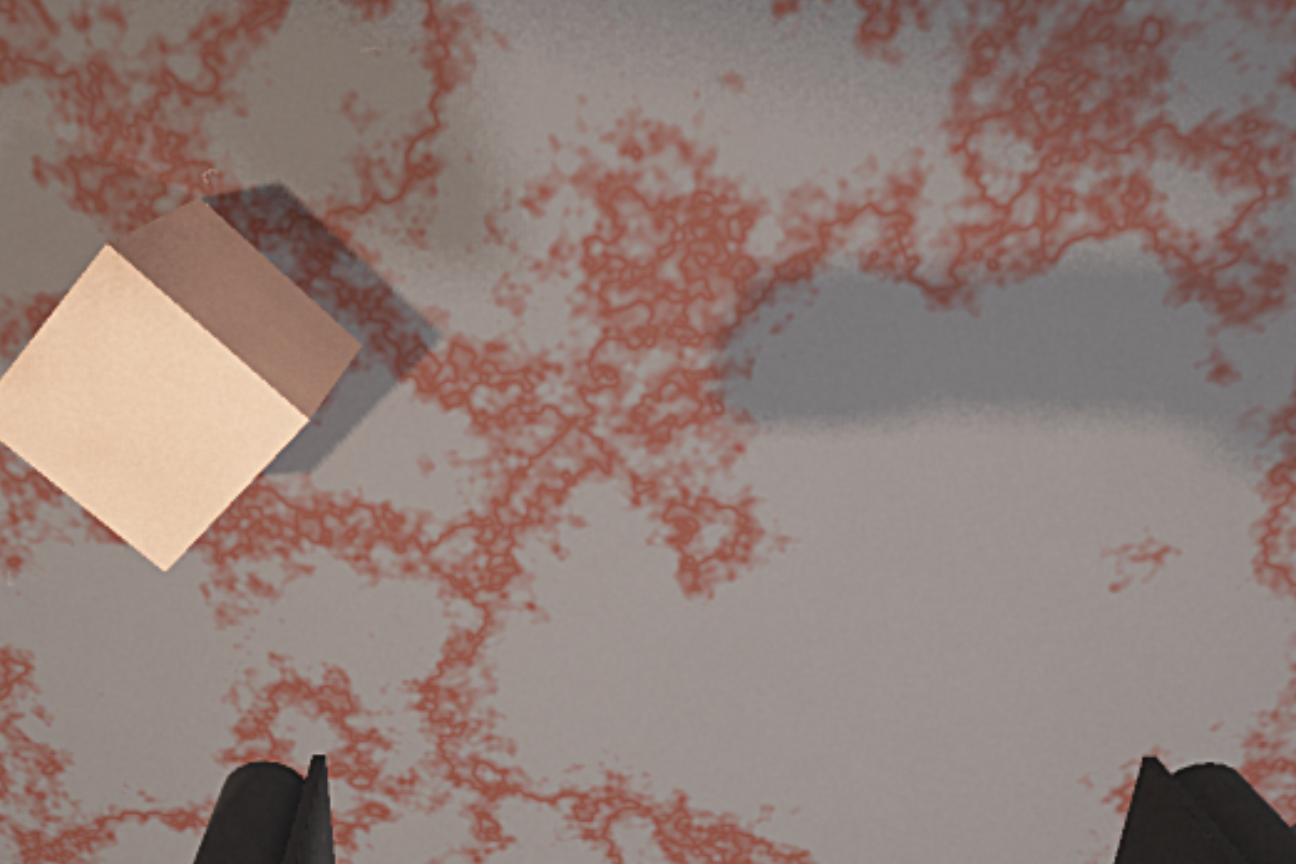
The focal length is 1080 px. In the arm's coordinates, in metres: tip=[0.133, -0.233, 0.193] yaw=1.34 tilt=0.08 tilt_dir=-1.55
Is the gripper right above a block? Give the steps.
Block: at (167, 378)
Spot straight below the gripper: (667, 394)
Gap right in the image ~ -0.083 m
Gap up in the image ~ 0.016 m
Image right, in the arm's axes = (cos(yaw), sin(yaw)) = (cos(1.34), sin(1.34)) = (0.229, 0.973)
Image up, in the arm's axes = (-sin(yaw), cos(yaw)) = (-0.973, 0.229)
Move = gap right * image right + gap up * image up = -0.083 * (0.229, 0.973) + 0.016 * (-0.973, 0.229) = (-0.035, -0.077) m
Target = tip + move = (0.133, -0.233) + (-0.035, -0.077) = (0.098, -0.310) m
Distance to move = sqrt((-0.035)**2 + (-0.077)**2) = 0.085 m
Lined up (within 0.02 m)? 0.085 >= 0.02, so no
